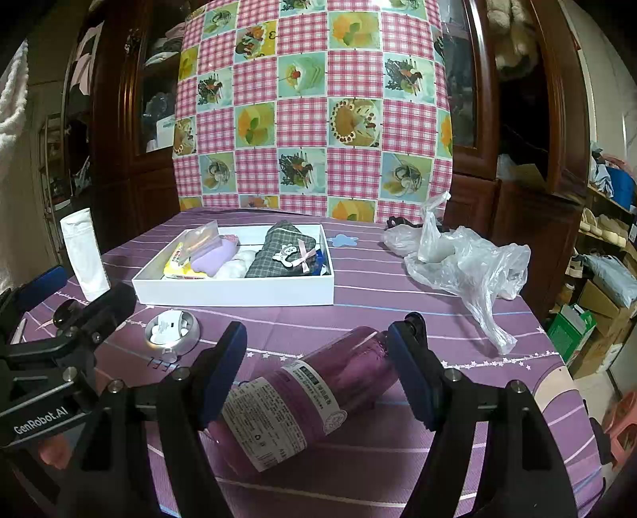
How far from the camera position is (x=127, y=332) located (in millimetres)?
220

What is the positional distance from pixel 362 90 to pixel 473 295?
46.5 centimetres

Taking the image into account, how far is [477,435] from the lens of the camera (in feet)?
0.400

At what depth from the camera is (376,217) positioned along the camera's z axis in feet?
1.934

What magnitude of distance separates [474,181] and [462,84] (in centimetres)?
25.2

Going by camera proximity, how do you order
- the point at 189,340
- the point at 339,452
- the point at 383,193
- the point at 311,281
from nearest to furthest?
the point at 339,452
the point at 189,340
the point at 311,281
the point at 383,193

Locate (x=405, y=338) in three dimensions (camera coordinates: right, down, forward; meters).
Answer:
(0.039, 0.032, 0.097)

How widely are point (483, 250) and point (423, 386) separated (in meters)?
0.258

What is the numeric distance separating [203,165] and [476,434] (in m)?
0.779

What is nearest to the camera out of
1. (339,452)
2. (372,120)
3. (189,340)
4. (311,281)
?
(339,452)

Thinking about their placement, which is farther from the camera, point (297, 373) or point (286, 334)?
point (286, 334)

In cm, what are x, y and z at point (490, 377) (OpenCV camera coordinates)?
(16.7, 10.9, 17.0)

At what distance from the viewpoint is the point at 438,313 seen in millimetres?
267

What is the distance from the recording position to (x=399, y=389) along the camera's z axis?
0.177 metres

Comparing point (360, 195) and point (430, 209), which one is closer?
point (430, 209)

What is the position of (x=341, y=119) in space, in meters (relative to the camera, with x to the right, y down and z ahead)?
(0.058, -0.320, 0.478)

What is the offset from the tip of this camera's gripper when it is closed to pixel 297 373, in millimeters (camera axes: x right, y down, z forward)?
(-12, 29, 5)

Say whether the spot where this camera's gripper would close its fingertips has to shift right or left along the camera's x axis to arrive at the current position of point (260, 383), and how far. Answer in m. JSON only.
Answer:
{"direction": "left", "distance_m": 0.033}

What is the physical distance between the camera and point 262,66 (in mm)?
447

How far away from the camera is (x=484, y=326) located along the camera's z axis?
0.220 m

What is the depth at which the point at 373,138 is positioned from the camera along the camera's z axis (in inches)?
19.13

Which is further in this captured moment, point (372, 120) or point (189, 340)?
point (372, 120)

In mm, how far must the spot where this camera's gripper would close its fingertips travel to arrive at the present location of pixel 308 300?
152

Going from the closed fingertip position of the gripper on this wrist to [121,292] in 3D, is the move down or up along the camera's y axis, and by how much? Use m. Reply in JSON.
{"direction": "up", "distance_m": 0.021}

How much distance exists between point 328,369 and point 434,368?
0.077 meters

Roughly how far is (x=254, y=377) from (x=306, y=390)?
0.087 meters

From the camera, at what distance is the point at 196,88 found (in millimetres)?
499
